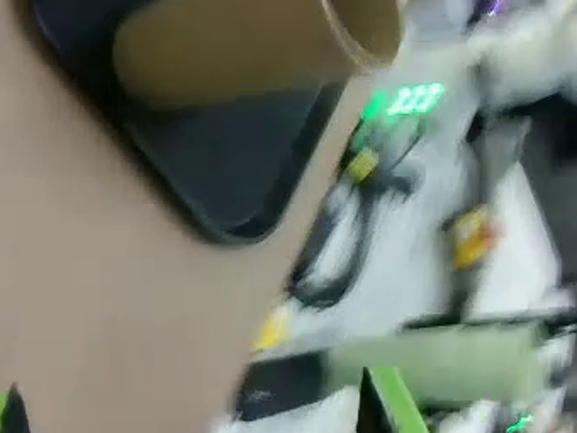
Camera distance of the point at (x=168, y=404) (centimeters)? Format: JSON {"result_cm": 36.6}
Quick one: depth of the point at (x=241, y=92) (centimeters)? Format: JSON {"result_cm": 33.2}
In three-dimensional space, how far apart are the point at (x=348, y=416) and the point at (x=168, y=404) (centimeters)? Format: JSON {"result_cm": 46.6}
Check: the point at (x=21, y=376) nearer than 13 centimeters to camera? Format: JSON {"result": false}
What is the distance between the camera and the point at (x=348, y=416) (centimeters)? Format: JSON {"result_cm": 78.1}
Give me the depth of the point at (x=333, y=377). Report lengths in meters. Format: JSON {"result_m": 0.742}
